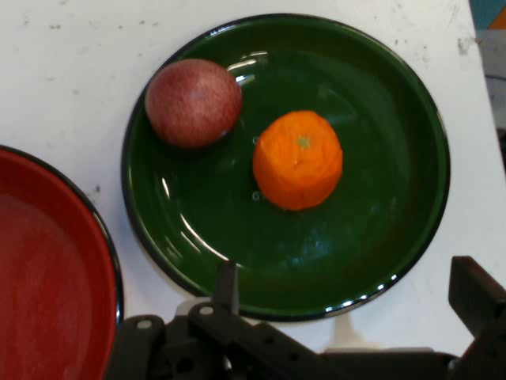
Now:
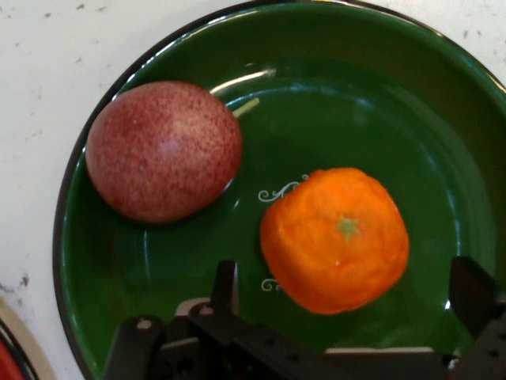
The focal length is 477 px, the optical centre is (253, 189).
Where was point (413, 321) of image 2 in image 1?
[352, 221]
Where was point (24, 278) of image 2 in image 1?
[97, 187]
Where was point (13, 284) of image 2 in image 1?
[90, 191]
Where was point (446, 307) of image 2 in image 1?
[375, 210]
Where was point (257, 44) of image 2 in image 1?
[255, 44]
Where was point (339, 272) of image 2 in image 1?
[296, 168]
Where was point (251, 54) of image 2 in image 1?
[251, 50]
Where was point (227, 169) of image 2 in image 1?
[231, 110]
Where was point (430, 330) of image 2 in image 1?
[364, 227]
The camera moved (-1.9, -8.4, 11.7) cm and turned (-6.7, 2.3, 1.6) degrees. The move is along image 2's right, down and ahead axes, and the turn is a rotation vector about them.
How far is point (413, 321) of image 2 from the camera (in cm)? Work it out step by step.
In image 1: (352, 221)
Lens distortion: small
Corrected for the turn = (352, 221) rotated by (6.7, -2.3, -1.6) degrees = (332, 163)
Parallax in y = 163 - 321 = -158 px
Pixels from centre = 163 - 189 = -26 px
Depth = (focal length * move down - pixels from centre * move ahead) / parallax = (477 * (-8.4) - (-26) * 11.7) / (-158) = (-4006.8 - (-304.2)) / (-158) = -3702.6 / (-158) = 23.4 cm
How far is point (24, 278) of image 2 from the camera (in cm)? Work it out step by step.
In image 1: (97, 187)
Lens distortion: small
Corrected for the turn = (97, 187) rotated by (6.7, -2.3, -1.6) degrees = (74, 135)
Parallax in y = 135 - 278 = -143 px
Pixels from centre = 135 - 189 = -54 px
Depth = (focal length * move down - pixels from centre * move ahead) / parallax = (477 * (-8.4) - (-54) * 11.7) / (-143) = (-4006.8 - (-631.8)) / (-143) = -3375 / (-143) = 23.6 cm
